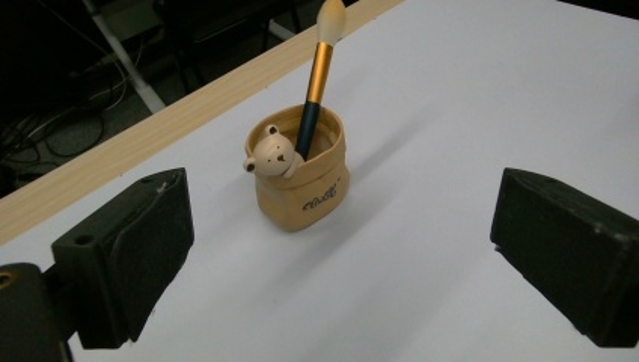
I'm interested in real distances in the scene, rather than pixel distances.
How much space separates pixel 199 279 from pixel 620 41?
1.762ft

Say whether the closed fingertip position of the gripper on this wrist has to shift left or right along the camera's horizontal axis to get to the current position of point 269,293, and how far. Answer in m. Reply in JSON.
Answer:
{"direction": "left", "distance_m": 0.049}

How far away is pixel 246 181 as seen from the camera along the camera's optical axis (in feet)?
1.067

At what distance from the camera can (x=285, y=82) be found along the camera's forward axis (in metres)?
0.412

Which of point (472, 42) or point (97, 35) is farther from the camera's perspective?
point (97, 35)

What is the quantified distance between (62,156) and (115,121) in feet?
0.808

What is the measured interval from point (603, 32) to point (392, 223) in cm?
39.0

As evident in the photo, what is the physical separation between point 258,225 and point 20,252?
22.7cm

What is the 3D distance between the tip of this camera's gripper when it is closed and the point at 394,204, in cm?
18.4

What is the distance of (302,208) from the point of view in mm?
260

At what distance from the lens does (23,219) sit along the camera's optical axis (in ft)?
1.151

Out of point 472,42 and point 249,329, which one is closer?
point 249,329

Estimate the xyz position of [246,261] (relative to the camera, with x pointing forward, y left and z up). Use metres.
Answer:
(0.270, 0.060, -0.066)

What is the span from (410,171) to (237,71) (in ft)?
0.992

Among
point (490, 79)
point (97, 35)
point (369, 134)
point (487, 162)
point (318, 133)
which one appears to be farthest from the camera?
point (97, 35)

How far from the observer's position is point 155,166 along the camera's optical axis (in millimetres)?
352

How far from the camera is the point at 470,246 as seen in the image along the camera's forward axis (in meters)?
0.257

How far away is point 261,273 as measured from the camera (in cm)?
26.2

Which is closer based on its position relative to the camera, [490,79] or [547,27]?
[490,79]

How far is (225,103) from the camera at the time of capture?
431 mm

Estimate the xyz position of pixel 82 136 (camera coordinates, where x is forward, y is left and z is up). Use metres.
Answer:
(1.405, 1.028, 0.194)

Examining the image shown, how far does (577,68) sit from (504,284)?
0.961ft

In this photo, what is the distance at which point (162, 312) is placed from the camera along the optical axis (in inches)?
9.88

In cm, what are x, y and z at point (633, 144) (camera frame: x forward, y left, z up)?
(30.0, -29.0, 3.4)

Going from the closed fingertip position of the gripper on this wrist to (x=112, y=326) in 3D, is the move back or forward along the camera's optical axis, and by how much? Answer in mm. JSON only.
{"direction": "back", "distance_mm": 51}

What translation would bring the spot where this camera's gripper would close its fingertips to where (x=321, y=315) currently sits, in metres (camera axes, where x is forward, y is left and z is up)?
(0.124, 0.008, -0.091)

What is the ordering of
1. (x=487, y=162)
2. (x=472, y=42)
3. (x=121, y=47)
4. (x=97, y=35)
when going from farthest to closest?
(x=97, y=35), (x=121, y=47), (x=472, y=42), (x=487, y=162)
